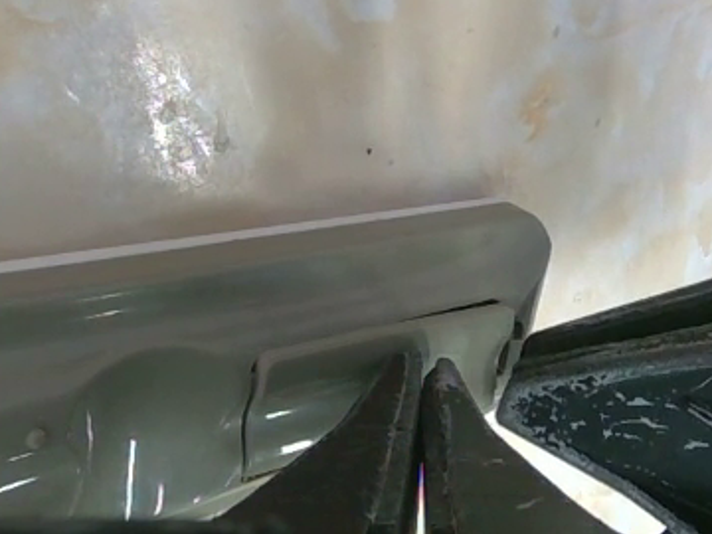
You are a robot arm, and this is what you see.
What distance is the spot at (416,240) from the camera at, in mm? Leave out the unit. 151
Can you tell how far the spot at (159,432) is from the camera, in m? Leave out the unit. 0.127
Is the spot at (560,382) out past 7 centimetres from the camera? Yes
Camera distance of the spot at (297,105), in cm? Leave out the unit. 14.5
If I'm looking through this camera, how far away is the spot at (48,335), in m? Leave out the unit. 0.116
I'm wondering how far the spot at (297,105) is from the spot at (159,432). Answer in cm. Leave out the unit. 5.8
